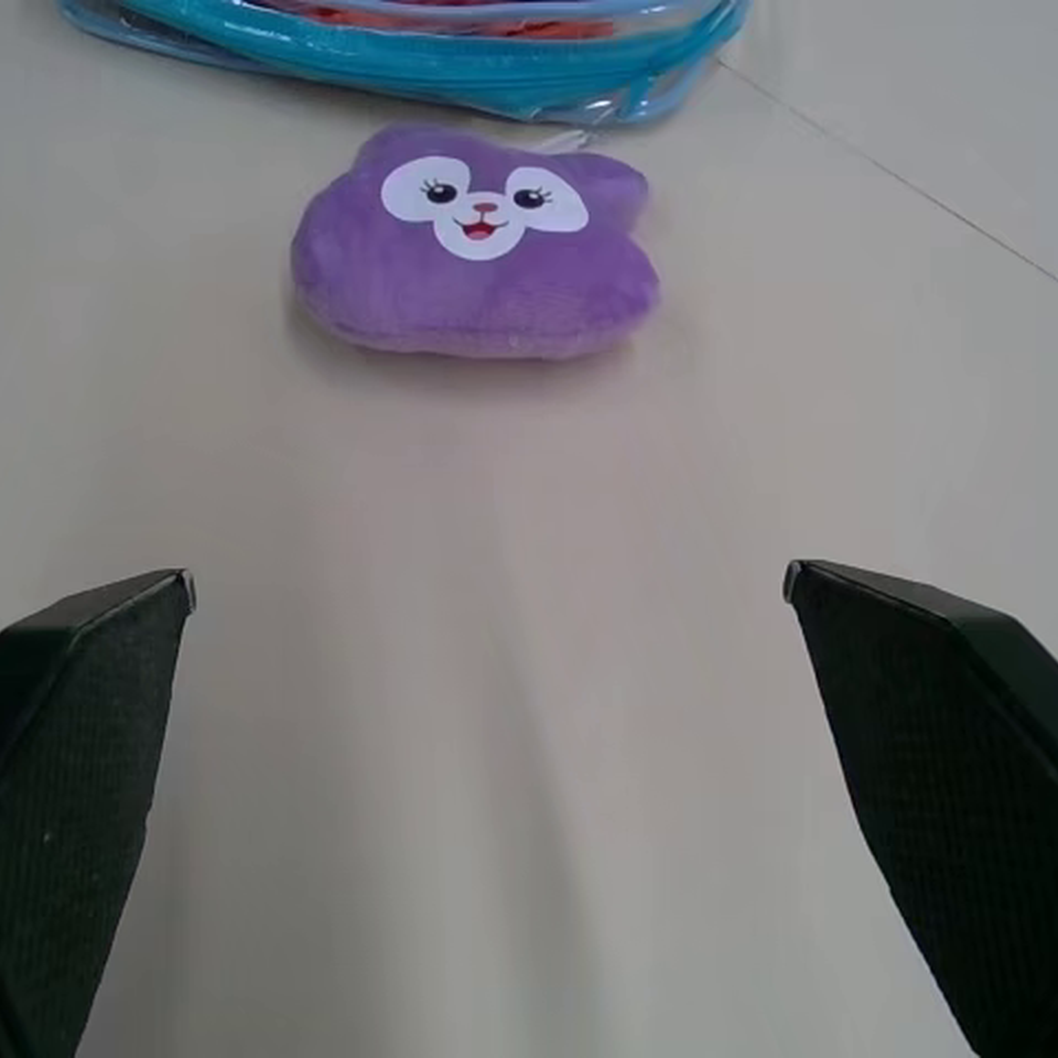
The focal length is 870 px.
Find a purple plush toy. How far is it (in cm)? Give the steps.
Location: (459, 243)
Endpoints: (303, 221), (657, 280)
Size in the image = √((657 - 303)² + (280 - 221)²) = 359 px
Real size ≈ 9.7 cm
Distance = focal length × real size / size in the image = 870 × 9.7 / 359 = 23.5 cm
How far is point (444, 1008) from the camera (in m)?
0.167
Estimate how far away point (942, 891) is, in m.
0.072
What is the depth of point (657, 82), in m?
0.320
